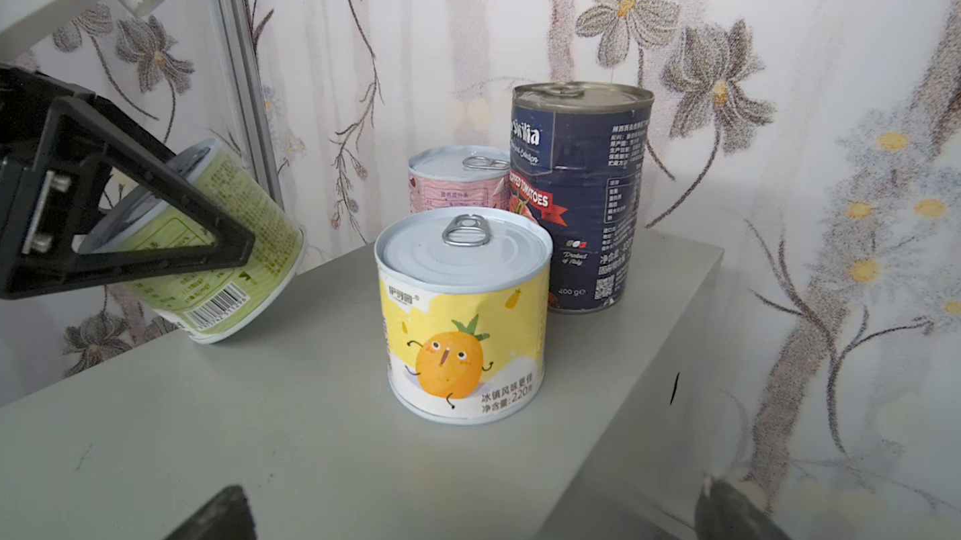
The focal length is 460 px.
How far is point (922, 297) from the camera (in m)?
0.362
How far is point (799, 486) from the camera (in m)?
0.462
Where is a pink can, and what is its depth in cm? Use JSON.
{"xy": [458, 174], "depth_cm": 28.0}
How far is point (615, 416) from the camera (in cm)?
19.3
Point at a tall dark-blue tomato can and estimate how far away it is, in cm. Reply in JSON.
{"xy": [579, 124], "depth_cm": 21.4}
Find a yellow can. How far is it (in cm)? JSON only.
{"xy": [463, 261], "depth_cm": 18.5}
